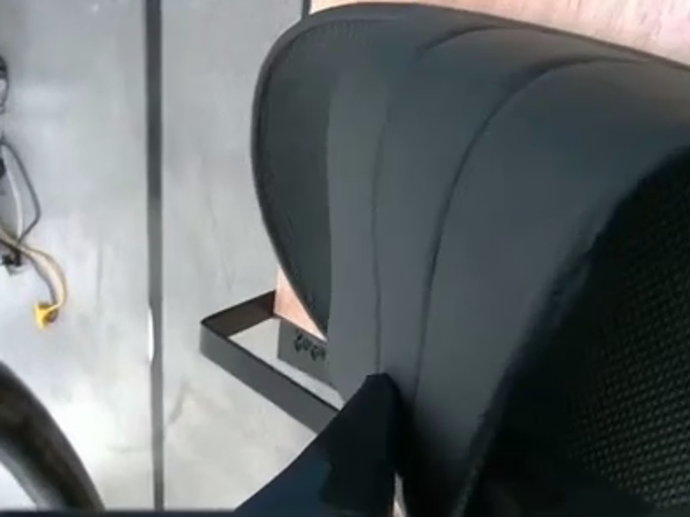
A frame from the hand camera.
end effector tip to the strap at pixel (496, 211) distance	4.5 cm.
